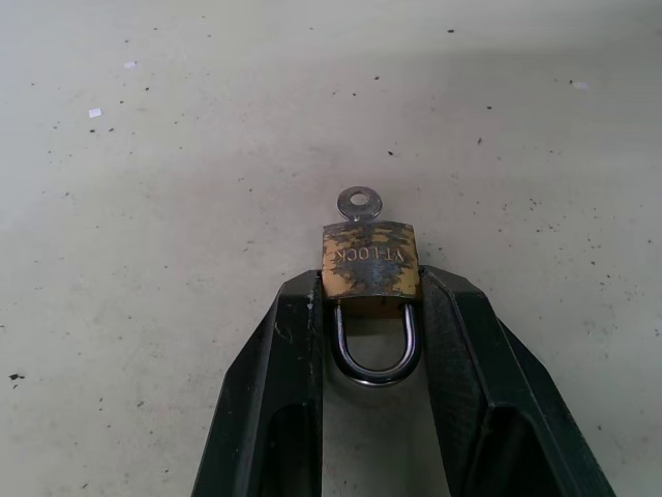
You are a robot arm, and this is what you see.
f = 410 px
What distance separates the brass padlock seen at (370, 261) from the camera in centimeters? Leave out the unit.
9.2
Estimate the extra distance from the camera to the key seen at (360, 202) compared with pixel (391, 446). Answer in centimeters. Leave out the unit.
2.2
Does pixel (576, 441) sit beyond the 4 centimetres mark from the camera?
yes
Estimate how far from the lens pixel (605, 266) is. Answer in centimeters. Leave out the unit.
10.8
